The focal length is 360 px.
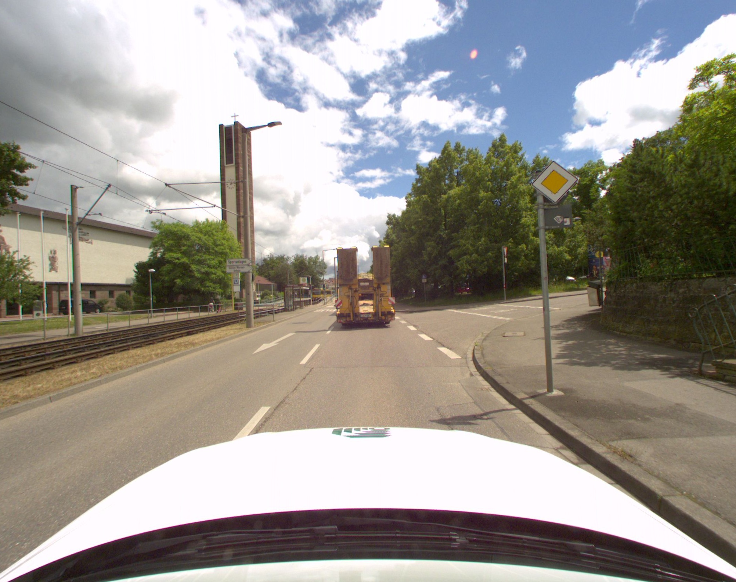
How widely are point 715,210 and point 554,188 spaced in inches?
168

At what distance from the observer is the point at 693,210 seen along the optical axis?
6.60 meters

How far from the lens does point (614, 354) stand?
22.9 feet

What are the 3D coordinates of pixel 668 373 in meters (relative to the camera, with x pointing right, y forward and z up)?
(4.43, 5.42, -1.20)

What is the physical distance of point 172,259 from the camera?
3783 centimetres

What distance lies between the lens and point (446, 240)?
31.3m

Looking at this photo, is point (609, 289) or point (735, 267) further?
point (609, 289)

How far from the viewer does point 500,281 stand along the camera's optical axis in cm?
3152

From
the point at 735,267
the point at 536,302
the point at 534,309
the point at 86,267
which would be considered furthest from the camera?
the point at 86,267

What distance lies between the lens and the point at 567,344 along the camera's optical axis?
8168 mm

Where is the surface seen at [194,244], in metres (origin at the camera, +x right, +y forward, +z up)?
(-19.39, 38.95, 5.15)

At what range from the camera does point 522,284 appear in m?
30.3

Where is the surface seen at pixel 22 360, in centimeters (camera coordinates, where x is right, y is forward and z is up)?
(-954, 948, -191)

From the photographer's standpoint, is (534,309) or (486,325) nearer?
(486,325)

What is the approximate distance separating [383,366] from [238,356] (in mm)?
3918

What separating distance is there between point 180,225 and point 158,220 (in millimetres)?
2441

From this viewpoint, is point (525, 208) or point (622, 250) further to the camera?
point (525, 208)

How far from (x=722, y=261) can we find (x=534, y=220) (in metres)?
19.9

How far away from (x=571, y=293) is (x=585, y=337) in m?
16.9

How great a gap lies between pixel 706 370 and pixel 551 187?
3490mm

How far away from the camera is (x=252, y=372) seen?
713cm

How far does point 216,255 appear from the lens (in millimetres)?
41440

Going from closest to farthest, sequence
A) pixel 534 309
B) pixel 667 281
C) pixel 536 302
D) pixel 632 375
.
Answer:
1. pixel 632 375
2. pixel 667 281
3. pixel 534 309
4. pixel 536 302
